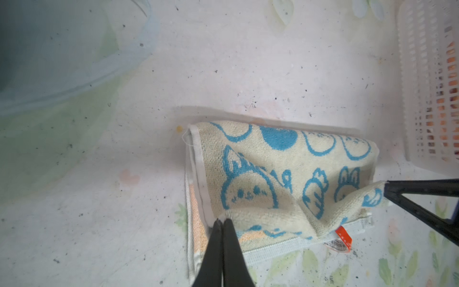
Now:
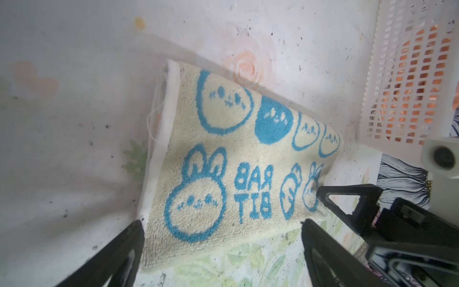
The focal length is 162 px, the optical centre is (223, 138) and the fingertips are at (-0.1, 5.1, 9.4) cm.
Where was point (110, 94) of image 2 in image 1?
[165, 176]
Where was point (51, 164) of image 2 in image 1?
[136, 226]
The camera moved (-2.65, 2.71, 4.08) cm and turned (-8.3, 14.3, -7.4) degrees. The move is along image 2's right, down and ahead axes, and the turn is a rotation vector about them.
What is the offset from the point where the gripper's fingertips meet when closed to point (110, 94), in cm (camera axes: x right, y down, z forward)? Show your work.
Match in image 1: (165, 176)
Lens distortion: small, but non-square pixels can throw off triangulation
Depth by eye ≈ 9.4 cm
Right of the camera ≈ -6.6 cm
Down from the camera ≈ -2.4 cm
Offset = (right, down, depth) − fingertips = (-6.6, -2.4, 9.4) − (-0.1, 5.1, 9.4) = (-6.5, -7.5, 0.0) cm
Between the fingers? no
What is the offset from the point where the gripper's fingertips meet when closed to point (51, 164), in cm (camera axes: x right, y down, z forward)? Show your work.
Match in image 1: (136, 226)
Lens distortion: small, but non-square pixels can throw off triangulation
Depth by eye ≈ 8.5 cm
Right of the camera = (x − centre x) × depth ÷ focal length = (51 − 223) × 8.5 ÷ 162 = -9.0 cm
Down from the camera = (y − centre y) × depth ÷ focal length = (164 − 138) × 8.5 ÷ 162 = 1.4 cm
Offset = (right, down, depth) − fingertips = (-9.0, 1.4, 8.5) − (-0.1, 5.1, 9.4) = (-8.9, -3.7, -0.9) cm
Between the fingers? no
